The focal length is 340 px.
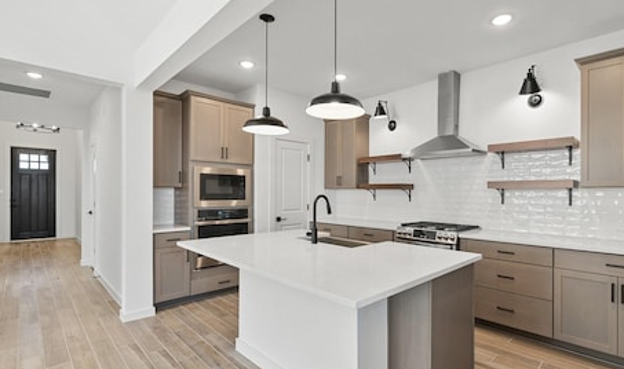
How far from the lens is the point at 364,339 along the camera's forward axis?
70.7 inches

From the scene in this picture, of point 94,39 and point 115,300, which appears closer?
point 94,39

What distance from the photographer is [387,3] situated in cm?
257

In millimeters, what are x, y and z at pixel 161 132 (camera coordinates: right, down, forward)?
(-1764, -609, 4350)

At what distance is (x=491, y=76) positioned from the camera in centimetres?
368

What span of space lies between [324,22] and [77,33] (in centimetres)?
222

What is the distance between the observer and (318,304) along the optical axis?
6.71ft

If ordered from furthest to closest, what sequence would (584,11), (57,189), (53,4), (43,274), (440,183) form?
(57,189) → (43,274) → (440,183) → (53,4) → (584,11)

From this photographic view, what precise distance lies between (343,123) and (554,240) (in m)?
3.21

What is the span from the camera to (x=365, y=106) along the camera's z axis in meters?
5.25

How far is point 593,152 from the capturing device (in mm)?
2647

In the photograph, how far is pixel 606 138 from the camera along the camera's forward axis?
258 cm

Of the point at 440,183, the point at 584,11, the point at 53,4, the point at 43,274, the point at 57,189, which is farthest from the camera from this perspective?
the point at 57,189

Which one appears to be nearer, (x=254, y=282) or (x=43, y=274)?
(x=254, y=282)

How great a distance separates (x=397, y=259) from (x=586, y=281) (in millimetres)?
1691

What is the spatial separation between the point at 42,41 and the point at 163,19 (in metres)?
1.02

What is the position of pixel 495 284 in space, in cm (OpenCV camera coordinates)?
(169, 92, 293)

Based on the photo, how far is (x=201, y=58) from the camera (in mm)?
3941

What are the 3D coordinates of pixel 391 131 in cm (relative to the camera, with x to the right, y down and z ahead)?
(117, -75, 481)

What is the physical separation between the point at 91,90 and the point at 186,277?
3.17 m

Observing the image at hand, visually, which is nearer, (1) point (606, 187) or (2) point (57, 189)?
(1) point (606, 187)

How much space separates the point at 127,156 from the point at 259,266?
8.42 feet

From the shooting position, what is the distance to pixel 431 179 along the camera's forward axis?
13.9 ft
